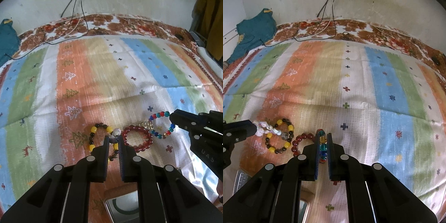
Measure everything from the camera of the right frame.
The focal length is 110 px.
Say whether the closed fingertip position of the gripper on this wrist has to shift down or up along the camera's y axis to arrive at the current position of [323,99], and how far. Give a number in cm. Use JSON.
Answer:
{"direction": "up", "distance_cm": 6.7}

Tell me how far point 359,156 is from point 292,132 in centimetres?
15.3

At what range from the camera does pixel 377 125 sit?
0.753 ft

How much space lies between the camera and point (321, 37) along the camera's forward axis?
0.491 m

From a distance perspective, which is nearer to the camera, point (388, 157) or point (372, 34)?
point (388, 157)

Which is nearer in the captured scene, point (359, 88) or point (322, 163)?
point (322, 163)

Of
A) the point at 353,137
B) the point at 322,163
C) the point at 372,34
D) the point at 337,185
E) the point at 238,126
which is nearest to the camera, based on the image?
the point at 238,126

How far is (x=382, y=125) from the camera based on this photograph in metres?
0.228

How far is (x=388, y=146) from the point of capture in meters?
0.207

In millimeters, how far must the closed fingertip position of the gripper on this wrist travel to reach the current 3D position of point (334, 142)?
89

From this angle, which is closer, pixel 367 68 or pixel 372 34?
pixel 367 68

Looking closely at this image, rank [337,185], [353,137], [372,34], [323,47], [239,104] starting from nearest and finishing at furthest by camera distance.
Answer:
1. [337,185]
2. [353,137]
3. [239,104]
4. [323,47]
5. [372,34]

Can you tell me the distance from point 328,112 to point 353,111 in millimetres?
59

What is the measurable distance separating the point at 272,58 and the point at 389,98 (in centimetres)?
49.4

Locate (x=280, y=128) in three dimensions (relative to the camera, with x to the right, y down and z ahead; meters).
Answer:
(-0.126, 0.040, 0.224)

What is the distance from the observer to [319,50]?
0.401m

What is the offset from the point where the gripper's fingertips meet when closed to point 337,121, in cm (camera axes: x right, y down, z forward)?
(1.7, -1.4, 10.7)

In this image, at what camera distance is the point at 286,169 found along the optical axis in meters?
0.060

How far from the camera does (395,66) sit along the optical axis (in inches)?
14.85

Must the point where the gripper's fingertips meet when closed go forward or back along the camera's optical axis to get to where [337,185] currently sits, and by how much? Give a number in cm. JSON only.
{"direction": "forward", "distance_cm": 3.3}

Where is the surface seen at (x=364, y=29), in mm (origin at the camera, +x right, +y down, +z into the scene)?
(217, -552, 540)

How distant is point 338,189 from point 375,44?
663 millimetres

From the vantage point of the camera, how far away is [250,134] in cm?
10.7

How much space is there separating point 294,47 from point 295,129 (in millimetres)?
419

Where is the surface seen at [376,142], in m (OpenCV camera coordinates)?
(0.093, 0.067, 0.211)

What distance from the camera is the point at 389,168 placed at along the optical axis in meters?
0.183

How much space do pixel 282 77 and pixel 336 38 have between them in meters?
0.401
